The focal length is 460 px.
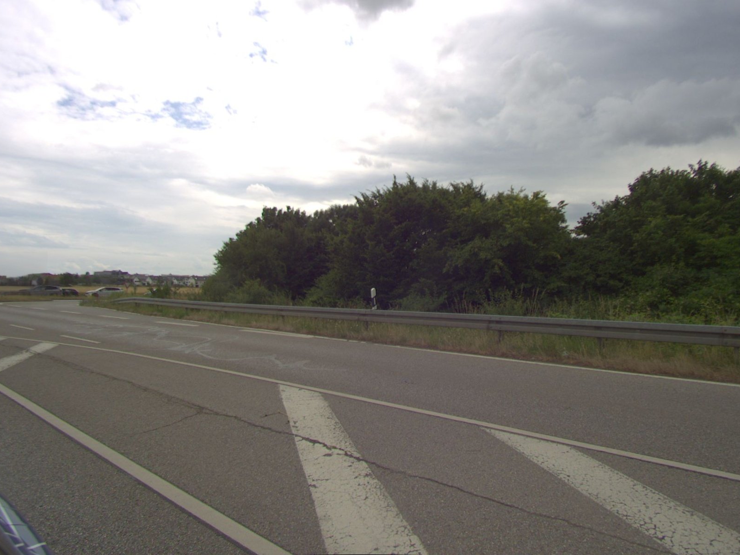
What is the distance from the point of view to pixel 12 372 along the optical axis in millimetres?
7880

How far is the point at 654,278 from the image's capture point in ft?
53.2

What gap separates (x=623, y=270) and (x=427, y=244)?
775 cm

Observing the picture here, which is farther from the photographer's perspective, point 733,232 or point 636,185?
point 636,185

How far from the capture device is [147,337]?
43.1 feet

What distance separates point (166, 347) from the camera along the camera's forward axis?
426 inches

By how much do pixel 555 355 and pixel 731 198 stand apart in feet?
50.6

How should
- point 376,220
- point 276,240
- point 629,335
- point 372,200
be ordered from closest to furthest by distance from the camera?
1. point 629,335
2. point 376,220
3. point 372,200
4. point 276,240

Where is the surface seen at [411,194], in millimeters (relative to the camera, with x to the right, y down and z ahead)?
(2000, -3862, 22228)

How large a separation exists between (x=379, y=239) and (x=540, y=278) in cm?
690

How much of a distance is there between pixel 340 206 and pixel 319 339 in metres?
32.1

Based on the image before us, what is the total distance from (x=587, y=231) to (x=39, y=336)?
20.6m

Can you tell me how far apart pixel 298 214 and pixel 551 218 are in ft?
95.7

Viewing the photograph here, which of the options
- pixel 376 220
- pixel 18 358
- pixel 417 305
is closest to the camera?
pixel 18 358

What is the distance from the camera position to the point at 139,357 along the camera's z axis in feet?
30.1

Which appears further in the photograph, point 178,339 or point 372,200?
point 372,200

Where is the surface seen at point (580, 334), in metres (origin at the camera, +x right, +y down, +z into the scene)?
(3.91, 1.03, 8.65)

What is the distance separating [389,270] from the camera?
21874 mm

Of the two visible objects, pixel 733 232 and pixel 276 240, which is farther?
pixel 276 240

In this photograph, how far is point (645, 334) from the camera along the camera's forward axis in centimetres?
797

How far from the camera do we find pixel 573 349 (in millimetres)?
8697

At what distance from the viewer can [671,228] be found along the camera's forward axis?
17371 mm

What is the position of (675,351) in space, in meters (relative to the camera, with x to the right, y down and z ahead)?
(5.25, 1.23, 7.97)
